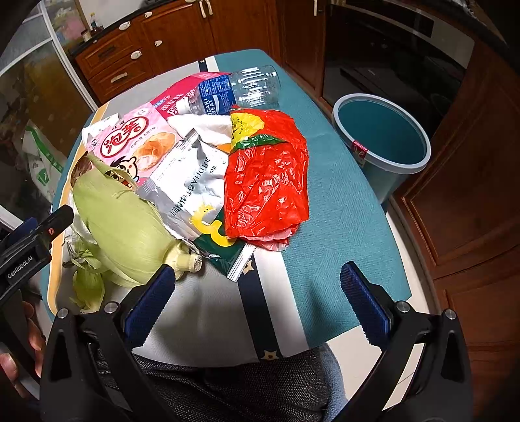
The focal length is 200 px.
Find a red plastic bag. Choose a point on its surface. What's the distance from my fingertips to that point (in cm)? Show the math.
Where the fingertips would meet: pixel (259, 264), depth ≈ 12.9 cm
Red plastic bag: pixel (266, 181), depth ≈ 16.8 cm
Forward = object depth - fingertip depth = 16.8 - 12.9 = 3.9 cm
Right of the fingertips ≈ 0.6 cm
Down from the fingertips ≈ -6.0 cm
Straight-line distance = √(forward² + right² + down²) = √(3.9² + 0.6² + (-6.0)²) = 7.2 cm
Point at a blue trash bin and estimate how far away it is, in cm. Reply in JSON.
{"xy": [380, 142], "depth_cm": 45.1}
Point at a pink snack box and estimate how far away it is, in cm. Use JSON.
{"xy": [136, 142], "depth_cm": 19.8}
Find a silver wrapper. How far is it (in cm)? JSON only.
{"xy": [191, 191], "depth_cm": 18.4}
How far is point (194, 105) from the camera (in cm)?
25.2
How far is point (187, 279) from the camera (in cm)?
18.2
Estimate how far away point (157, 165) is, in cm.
18.9
